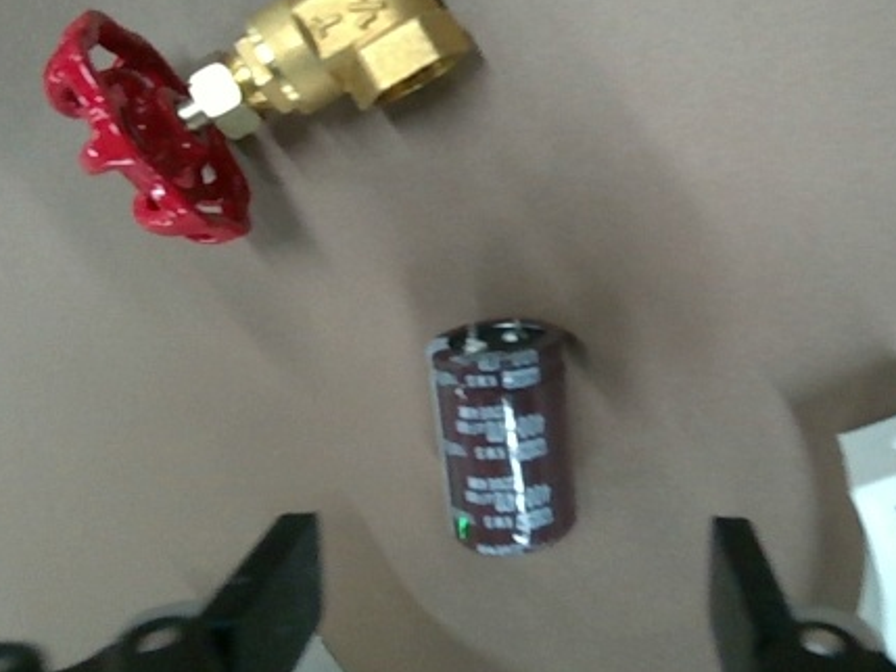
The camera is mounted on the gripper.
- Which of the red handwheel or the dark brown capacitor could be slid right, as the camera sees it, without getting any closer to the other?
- the dark brown capacitor
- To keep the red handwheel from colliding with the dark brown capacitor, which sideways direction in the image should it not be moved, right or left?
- right
